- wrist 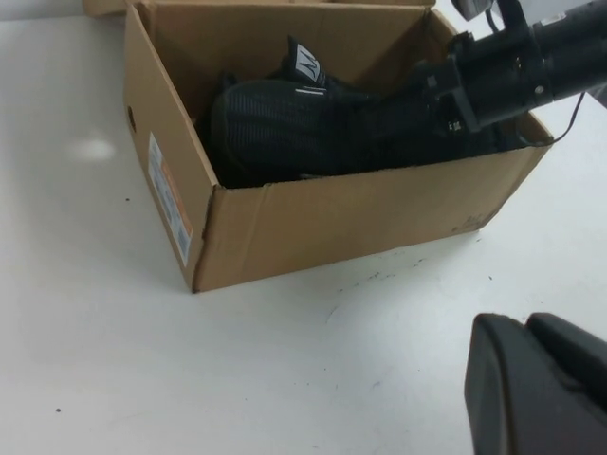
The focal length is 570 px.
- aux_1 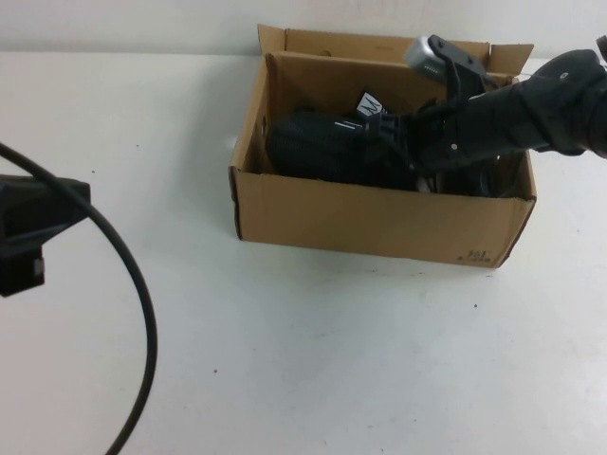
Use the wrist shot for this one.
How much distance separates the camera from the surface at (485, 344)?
approximately 10.4 cm
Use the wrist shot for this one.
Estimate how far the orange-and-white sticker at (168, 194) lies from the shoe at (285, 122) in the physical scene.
approximately 11.0 cm
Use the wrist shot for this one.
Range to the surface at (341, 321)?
approximately 48.3 cm
